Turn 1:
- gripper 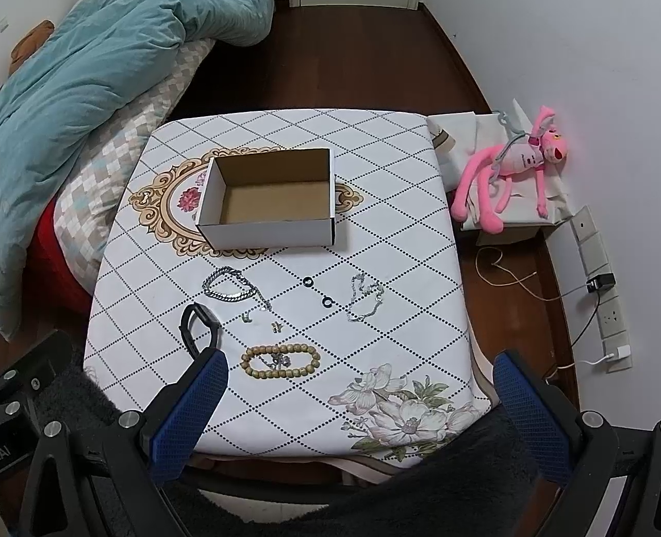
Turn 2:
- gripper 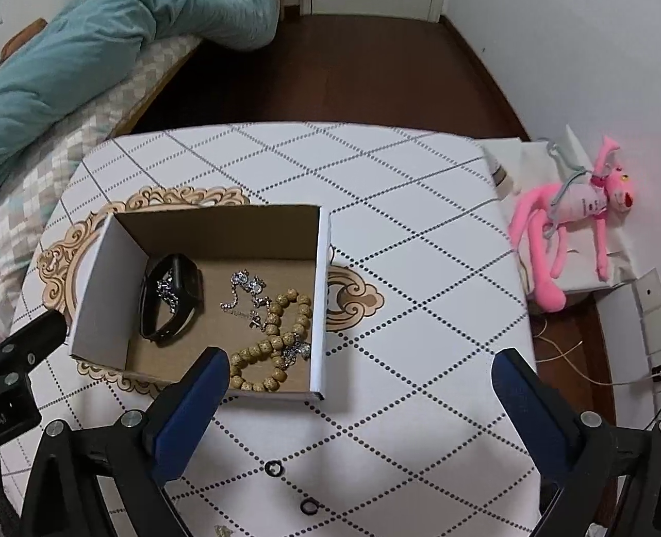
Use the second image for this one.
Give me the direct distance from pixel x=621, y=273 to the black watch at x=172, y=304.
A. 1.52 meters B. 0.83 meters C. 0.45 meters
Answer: B.
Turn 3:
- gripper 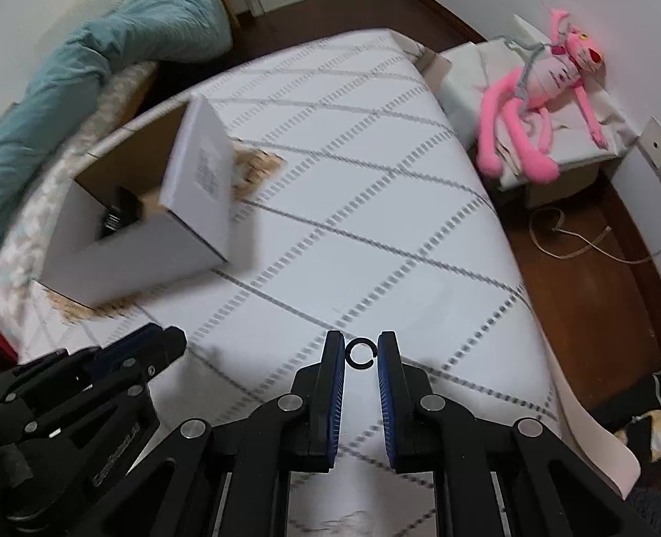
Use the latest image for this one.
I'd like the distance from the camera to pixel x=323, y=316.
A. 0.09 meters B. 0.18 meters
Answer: B.
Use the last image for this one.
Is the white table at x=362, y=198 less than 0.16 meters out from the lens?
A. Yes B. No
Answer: B.
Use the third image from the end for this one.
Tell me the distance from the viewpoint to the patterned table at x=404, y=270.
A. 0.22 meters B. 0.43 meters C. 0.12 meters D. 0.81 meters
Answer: B.
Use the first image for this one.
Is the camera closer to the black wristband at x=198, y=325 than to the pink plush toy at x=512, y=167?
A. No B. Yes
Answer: B.
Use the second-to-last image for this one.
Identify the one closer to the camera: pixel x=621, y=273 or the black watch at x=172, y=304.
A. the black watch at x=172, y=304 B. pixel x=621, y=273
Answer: A.
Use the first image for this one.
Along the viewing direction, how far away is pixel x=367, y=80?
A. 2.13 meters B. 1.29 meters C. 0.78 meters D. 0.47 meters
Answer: B.
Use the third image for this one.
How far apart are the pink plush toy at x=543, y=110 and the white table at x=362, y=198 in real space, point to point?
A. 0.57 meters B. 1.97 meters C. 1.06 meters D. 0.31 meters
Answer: A.
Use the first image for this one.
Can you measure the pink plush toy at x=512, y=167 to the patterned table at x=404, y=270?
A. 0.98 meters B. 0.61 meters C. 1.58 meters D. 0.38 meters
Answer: B.
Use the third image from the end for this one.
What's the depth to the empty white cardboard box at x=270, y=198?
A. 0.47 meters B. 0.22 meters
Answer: A.
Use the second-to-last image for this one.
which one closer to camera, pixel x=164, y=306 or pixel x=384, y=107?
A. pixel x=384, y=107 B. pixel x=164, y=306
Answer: B.
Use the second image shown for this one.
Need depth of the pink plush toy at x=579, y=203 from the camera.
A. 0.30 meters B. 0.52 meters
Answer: B.
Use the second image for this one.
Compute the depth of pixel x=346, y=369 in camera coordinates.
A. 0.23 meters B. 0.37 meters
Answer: A.
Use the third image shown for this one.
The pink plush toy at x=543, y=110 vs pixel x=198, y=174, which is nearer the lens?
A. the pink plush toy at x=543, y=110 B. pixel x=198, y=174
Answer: B.
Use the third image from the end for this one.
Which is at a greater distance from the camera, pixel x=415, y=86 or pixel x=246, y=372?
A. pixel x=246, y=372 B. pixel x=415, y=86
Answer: B.
